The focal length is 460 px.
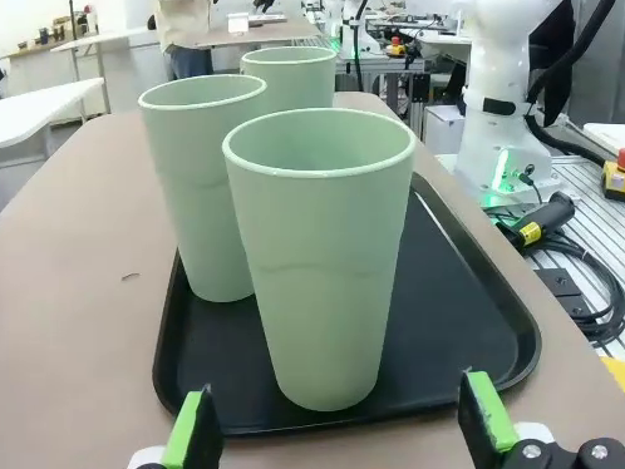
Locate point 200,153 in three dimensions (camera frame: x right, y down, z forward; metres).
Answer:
(-0.068, -0.049, 0.268)

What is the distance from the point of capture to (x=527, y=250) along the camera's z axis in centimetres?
63.8

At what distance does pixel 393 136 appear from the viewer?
0.698 ft

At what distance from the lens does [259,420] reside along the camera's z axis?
25.4 cm

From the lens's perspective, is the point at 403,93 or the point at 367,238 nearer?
the point at 367,238

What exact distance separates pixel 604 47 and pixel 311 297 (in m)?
3.647

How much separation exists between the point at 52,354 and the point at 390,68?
195.5cm

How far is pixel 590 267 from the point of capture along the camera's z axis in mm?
595

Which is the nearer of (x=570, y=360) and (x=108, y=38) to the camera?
(x=570, y=360)

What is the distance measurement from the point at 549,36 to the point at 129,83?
3.282 meters

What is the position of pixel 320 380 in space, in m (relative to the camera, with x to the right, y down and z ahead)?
(0.004, 0.080, 0.240)

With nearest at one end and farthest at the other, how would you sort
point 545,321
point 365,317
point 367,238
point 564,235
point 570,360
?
point 367,238
point 365,317
point 570,360
point 545,321
point 564,235

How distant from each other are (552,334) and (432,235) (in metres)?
0.158

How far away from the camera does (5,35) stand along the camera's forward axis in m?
3.636

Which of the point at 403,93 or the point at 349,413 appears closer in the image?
the point at 349,413

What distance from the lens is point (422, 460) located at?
22.6 centimetres

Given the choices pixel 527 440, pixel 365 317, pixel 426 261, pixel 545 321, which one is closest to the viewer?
pixel 527 440

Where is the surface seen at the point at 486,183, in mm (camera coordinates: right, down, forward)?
(313, -93, 779)

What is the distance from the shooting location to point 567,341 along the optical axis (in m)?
0.292

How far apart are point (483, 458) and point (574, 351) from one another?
0.750 feet

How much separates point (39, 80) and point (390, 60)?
3.566 m

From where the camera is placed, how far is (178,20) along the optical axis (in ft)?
6.823

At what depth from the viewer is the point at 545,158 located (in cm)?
77.4
